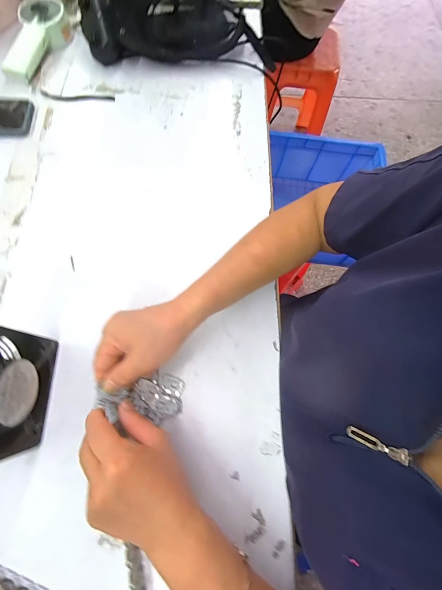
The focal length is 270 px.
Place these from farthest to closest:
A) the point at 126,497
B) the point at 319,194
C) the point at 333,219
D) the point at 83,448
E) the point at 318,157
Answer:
the point at 318,157 > the point at 319,194 > the point at 333,219 > the point at 83,448 > the point at 126,497

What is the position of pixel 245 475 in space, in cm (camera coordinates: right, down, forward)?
(2.8, 20.5, 30.3)

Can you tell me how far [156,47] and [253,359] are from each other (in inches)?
23.20

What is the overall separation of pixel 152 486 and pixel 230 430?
12.1 centimetres

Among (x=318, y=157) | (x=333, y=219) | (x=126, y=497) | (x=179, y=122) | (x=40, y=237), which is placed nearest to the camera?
(x=126, y=497)

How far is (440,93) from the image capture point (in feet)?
5.480

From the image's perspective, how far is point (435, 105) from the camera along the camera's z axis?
1622mm

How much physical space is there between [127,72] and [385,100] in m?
1.794

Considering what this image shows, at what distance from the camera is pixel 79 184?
41.5 centimetres

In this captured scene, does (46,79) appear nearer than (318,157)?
Yes

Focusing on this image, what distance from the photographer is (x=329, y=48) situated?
3.229 ft

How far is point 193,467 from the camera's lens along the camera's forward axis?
0.302m

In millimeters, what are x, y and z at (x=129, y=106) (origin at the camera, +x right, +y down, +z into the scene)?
(-160, -330, 468)

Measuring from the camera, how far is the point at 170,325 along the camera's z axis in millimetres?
260

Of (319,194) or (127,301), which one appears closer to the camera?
(319,194)

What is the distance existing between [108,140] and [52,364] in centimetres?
36.2

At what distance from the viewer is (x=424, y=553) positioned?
14.7cm

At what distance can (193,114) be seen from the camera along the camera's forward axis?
471 mm

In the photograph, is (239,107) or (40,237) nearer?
(40,237)

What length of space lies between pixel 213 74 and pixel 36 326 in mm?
526

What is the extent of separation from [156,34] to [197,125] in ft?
0.690

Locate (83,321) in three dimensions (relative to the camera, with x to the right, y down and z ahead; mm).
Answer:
(-182, 35, 354)

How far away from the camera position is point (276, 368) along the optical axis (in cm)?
34.0
